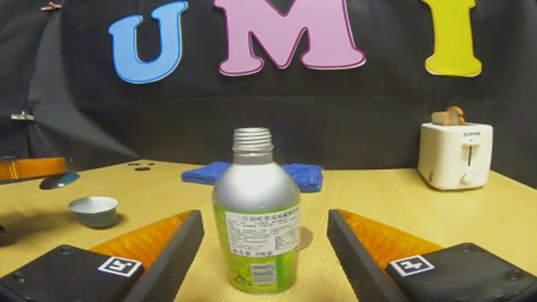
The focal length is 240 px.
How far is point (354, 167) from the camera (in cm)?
59.8
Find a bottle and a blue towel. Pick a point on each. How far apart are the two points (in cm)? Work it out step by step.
Bottle: at (255, 192), depth ≈ 15.4 cm
Blue towel: at (304, 173), depth ≈ 53.8 cm
Offset in the image plane ≈ 11.2 cm
Depth offset = 53.8 - 15.4 = 38.4 cm
Total distance = √(offset in the image plane² + depth offset²) = √(11.2² + 38.4²) = 40.0 cm
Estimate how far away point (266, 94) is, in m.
0.592
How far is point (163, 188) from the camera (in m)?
0.512
